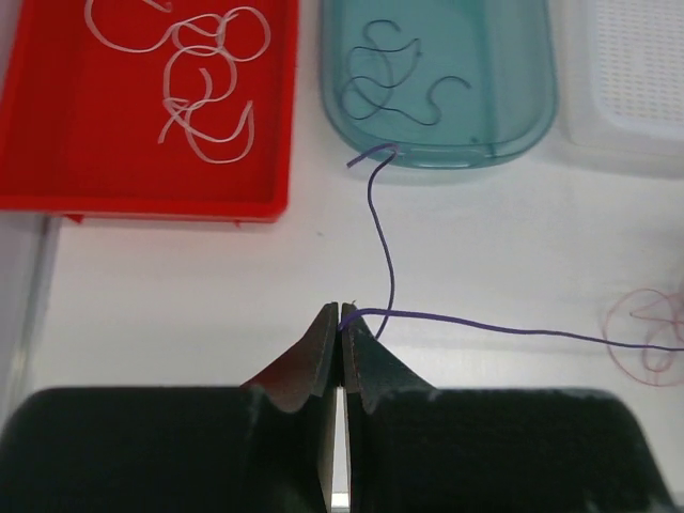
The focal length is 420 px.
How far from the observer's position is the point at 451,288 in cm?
47.0

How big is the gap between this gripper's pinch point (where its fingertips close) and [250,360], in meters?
0.322

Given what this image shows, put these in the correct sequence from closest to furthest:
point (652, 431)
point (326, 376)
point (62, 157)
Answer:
point (326, 376) < point (652, 431) < point (62, 157)

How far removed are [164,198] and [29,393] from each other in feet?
0.822

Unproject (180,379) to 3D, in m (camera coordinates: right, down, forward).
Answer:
(-0.160, 0.118, 0.443)

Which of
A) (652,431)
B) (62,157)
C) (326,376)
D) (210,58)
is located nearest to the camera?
(326,376)

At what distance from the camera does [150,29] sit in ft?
1.730

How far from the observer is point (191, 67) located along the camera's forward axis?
518mm

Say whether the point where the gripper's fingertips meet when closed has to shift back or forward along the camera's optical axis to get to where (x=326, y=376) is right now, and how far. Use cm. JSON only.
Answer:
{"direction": "back", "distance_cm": 6.5}

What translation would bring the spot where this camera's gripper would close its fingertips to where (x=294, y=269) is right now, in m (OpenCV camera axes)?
(-0.041, -0.014, 0.322)

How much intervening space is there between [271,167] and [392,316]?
0.221 m

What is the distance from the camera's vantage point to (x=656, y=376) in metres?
0.450

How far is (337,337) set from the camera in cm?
10.9

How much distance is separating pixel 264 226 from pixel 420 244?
7.11 inches

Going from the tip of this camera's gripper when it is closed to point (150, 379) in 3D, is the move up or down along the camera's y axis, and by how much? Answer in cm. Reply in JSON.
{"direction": "down", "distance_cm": 10.1}

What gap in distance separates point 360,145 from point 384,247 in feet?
0.393

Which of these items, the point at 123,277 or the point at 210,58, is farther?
the point at 210,58

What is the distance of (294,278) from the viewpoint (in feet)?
1.541

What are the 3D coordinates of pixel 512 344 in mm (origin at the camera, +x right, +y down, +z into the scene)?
(199, 85, 458)

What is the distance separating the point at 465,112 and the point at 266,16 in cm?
28.1

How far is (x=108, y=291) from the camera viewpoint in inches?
18.22

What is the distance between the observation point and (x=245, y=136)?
1.639ft

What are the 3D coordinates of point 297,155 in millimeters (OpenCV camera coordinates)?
(-42, -134, 503)

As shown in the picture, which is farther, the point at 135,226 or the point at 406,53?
the point at 406,53

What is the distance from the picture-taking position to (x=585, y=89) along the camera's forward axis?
42.7 cm

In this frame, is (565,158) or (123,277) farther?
(565,158)

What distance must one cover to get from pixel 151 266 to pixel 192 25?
315mm
